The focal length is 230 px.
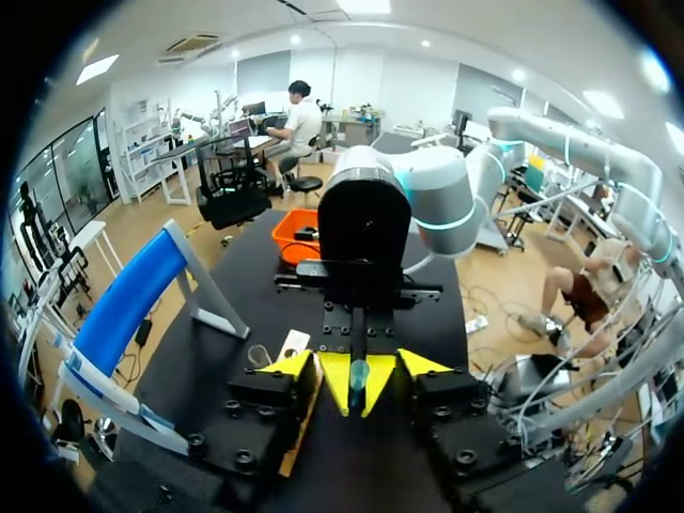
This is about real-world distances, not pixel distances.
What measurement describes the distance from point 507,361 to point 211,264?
2194 millimetres

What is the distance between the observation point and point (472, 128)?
3.73m

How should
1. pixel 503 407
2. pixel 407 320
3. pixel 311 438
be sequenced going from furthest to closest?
pixel 503 407
pixel 407 320
pixel 311 438

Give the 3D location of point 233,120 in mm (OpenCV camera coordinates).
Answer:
(-1581, -1945, 2220)

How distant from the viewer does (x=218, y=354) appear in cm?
38.9

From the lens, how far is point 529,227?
270.3 cm

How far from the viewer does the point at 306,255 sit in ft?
1.89

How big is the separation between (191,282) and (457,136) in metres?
4.93

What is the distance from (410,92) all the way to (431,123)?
824 mm

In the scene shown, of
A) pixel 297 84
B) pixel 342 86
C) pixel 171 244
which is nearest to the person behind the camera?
pixel 171 244

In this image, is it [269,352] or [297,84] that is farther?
[297,84]

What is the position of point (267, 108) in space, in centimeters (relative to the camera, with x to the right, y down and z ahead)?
(-207.8, -386.0, 422.6)

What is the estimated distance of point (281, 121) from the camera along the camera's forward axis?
360.4 centimetres

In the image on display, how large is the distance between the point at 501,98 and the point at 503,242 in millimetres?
4004

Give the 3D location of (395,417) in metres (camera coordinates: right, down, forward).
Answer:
(0.076, 0.269, 0.338)

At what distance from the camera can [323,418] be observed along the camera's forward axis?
330 mm

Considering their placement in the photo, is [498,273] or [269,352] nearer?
[269,352]

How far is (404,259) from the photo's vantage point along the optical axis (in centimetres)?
65.7

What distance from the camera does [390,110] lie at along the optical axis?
395.1cm

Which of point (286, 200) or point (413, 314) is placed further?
point (286, 200)

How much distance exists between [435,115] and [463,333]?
501.9 cm

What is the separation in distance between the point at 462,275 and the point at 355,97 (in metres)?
4.34

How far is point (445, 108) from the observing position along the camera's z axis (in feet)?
12.09
